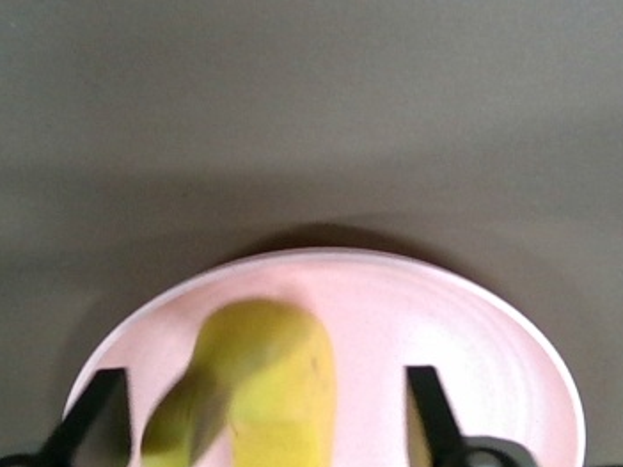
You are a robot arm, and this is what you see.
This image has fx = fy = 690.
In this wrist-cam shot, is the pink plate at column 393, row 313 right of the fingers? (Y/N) Y
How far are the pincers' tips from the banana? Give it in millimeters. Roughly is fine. 19 millimeters
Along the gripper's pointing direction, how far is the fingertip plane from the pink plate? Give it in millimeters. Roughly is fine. 82 millimeters
